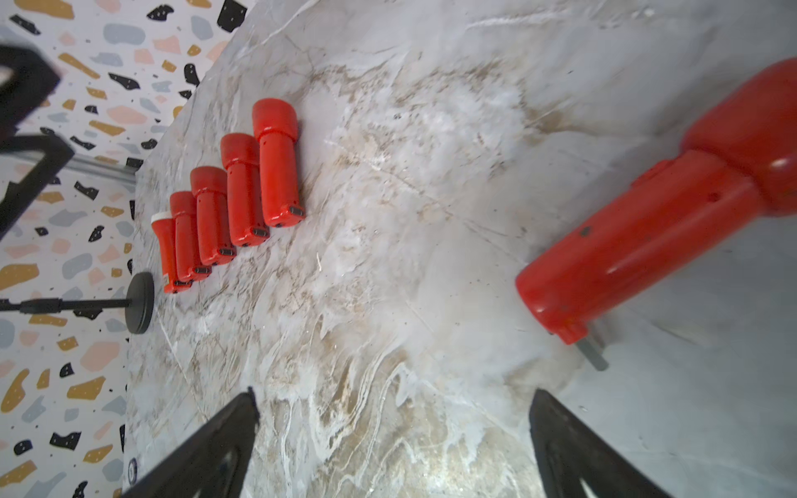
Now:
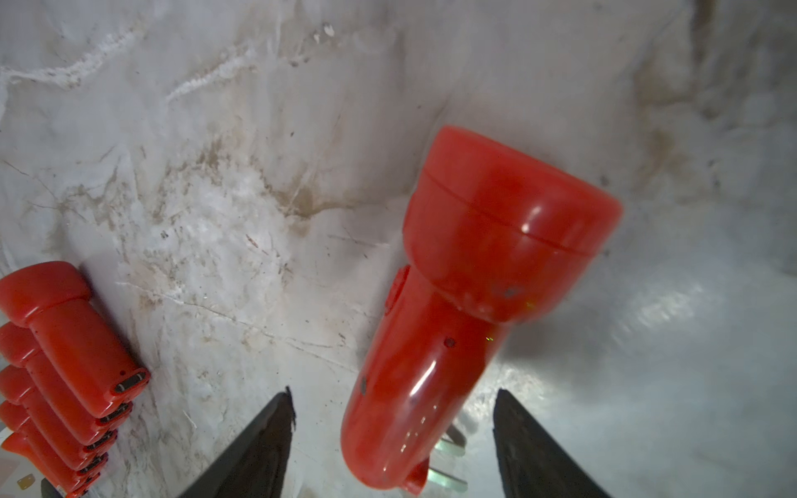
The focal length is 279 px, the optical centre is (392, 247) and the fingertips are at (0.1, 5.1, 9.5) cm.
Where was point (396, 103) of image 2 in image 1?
[683, 71]
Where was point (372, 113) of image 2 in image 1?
[656, 73]
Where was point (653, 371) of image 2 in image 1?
out of view
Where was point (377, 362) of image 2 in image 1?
[617, 213]
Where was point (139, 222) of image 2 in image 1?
[380, 102]
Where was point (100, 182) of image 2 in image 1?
[363, 67]
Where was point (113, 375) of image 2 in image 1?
[290, 200]
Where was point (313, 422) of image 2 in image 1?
[447, 294]
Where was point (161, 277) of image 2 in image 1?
[372, 146]
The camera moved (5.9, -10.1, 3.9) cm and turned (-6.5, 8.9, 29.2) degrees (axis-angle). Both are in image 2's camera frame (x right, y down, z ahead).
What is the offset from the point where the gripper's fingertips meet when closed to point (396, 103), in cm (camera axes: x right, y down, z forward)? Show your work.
Same point in image 1: (683, 71)
Lens distortion: small
Without the rotation = (683, 71) rotated by (6.5, -8.9, -29.2) degrees = (508, -64)
Shift in y = -64 − 103 = -167 px
Pixels from centre = -64 − 247 = -311 px
Depth = (focal length × move down − pixels from centre × move ahead) / shift = (279 × (-10.1) − (-311) × 3.9) / (-167) = (-2817.9 − (-1212.9)) / (-167) = -1605 / (-167) = 9.6 cm
Right of the camera ≈ 0.1 cm
Down from the camera ≈ -4.6 cm
Offset = (right, down, depth) − fingertips = (0.1, -4.6, 9.6) − (0.1, 5.1, 9.5) = (0.0, -9.7, 0.1) cm
Would the fingertips close on that exact spot? no
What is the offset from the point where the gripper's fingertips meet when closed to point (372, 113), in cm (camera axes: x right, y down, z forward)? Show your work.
Same point in image 1: (656, 73)
Lens distortion: small
Without the rotation = (656, 73) rotated by (6.5, -8.9, -29.2) degrees = (487, -52)
Shift in y = -52 − 113 = -165 px
Pixels from centre = -52 − 247 = -299 px
Depth = (focal length × move down − pixels from centre × move ahead) / shift = (279 × (-10.1) − (-299) × 3.9) / (-165) = (-2817.9 − (-1166.1)) / (-165) = -1651.8 / (-165) = 10.0 cm
Right of the camera ≈ -0.7 cm
Down from the camera ≈ -4.5 cm
Offset = (right, down, depth) − fingertips = (-0.7, -4.5, 10.0) − (0.1, 5.1, 9.5) = (-0.8, -9.6, 0.5) cm
Would the fingertips close on that exact spot? no
